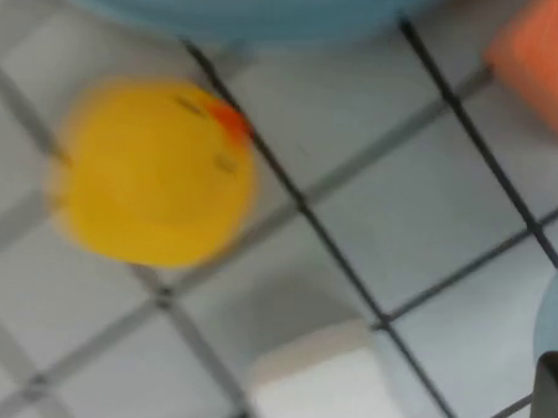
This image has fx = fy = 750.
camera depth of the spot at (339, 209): 23 cm
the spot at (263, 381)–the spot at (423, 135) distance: 9 cm
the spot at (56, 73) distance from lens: 24 cm
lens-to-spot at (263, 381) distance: 22 cm
